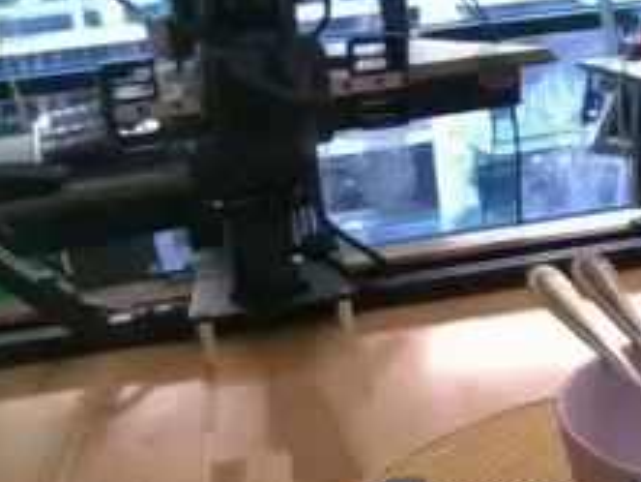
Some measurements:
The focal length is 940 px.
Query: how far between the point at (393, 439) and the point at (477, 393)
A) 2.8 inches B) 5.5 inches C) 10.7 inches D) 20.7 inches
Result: A
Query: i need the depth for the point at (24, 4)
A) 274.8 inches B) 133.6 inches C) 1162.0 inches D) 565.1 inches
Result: B
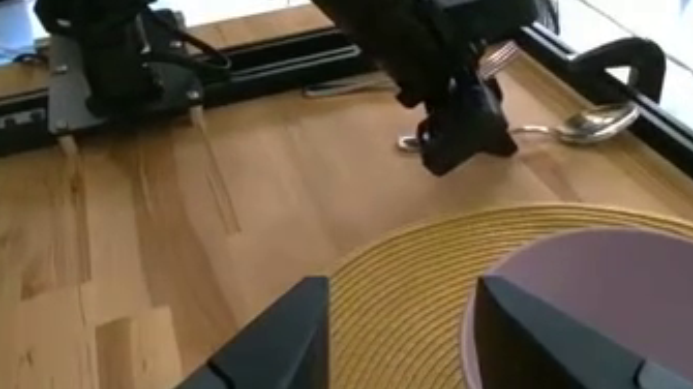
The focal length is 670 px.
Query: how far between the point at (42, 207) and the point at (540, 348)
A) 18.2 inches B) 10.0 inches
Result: A
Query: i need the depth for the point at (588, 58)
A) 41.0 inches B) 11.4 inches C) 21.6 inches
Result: C
